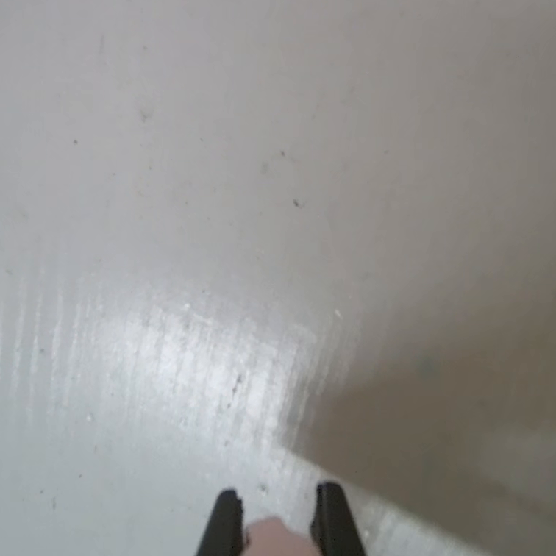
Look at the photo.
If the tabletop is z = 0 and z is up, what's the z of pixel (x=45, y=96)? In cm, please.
0 cm
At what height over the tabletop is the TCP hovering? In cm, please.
2 cm
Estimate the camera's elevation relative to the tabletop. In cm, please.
10 cm
